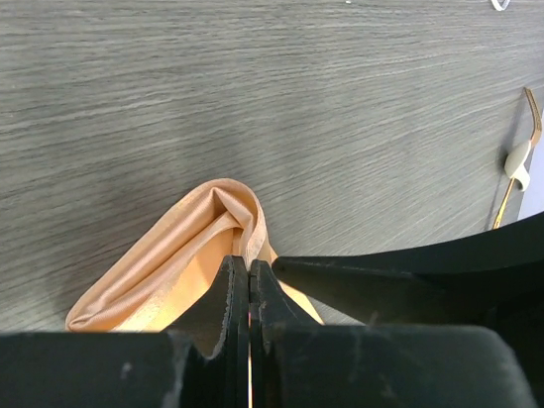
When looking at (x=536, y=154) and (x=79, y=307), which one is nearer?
(x=79, y=307)

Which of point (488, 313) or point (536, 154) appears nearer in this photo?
point (488, 313)

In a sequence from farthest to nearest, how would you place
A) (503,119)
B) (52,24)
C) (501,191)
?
(501,191) > (503,119) > (52,24)

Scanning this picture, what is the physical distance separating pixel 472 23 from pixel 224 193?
27.2cm

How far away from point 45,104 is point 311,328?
0.428 ft

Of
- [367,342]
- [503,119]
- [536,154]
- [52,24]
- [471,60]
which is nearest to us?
[367,342]

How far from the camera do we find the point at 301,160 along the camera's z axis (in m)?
0.22

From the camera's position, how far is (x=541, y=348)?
0.12 m

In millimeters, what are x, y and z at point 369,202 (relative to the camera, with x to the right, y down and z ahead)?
(70, -1, 284)

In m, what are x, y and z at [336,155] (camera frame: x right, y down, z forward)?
(0.040, -0.030, 0.244)

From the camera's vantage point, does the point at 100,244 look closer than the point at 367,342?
No

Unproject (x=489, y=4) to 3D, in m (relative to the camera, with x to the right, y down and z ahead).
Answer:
(0.179, -0.165, 0.332)

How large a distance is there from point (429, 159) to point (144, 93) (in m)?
0.26

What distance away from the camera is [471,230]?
45.1 centimetres

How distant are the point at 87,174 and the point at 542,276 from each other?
0.16m

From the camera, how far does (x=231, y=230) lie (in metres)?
0.18

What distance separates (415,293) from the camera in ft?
0.50

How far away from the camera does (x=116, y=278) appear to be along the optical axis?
15.6cm

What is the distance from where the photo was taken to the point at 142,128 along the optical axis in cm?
15.3

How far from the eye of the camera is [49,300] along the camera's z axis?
14.4cm

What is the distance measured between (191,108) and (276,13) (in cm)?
6.4

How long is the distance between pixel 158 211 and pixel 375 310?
0.10 metres

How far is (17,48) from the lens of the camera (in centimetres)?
11.9
